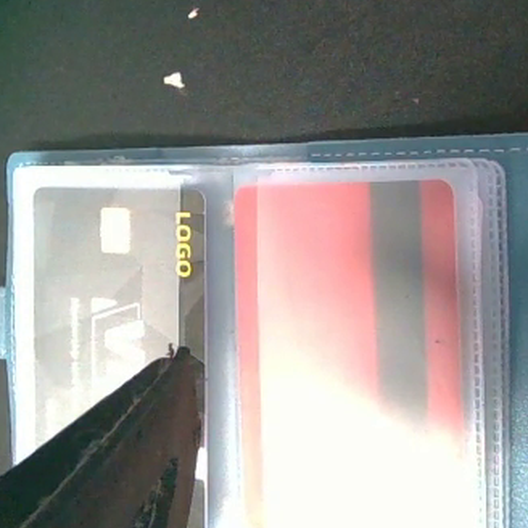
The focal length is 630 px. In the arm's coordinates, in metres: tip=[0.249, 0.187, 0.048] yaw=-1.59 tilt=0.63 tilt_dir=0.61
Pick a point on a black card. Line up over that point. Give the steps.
Black card: pixel (110, 300)
Spot straight below the gripper: (427, 348)
Gap right in the picture ≈ -0.081 m
Gap up in the picture ≈ 0.004 m
Picture right, in the arm's axes = (cos(yaw), sin(yaw)) = (cos(-1.59), sin(-1.59)) = (-0.019, -1.000)
Picture up, in the arm's axes = (-sin(yaw), cos(yaw)) = (1.000, -0.019)
Move = gap right · picture right + gap up · picture up = -0.081 · (-0.019, -1.000) + 0.004 · (1.000, -0.019) = (0.006, 0.081) m
Target = tip + move = (0.249, 0.187) + (0.006, 0.081) = (0.255, 0.268) m
Distance to move = √(0.006² + 0.081²) = 0.081 m
Lined up already (within 0.02 m)? 0.081 ≥ 0.02, so no
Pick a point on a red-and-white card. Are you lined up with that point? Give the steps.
Red-and-white card: pixel (343, 330)
Spot straight below the gripper: (427, 348)
Gap right in the picture ≈ -0.018 m
Gap up in the picture ≈ 0.003 m
Picture right, in the arm's axes = (cos(yaw), sin(yaw)) = (cos(-1.59), sin(-1.59)) = (-0.019, -1.000)
Picture up, in the arm's axes = (-sin(yaw), cos(yaw)) = (1.000, -0.019)
Move = gap right · picture right + gap up · picture up = -0.018 · (-0.019, -1.000) + 0.003 · (1.000, -0.019) = (0.003, 0.018) m
Target = tip + move = (0.249, 0.187) + (0.003, 0.018) = (0.252, 0.205) m
Distance to move = √(0.003² + 0.018²) = 0.018 m
Lined up (within 0.02 m)? 0.018 < 0.02, so yes
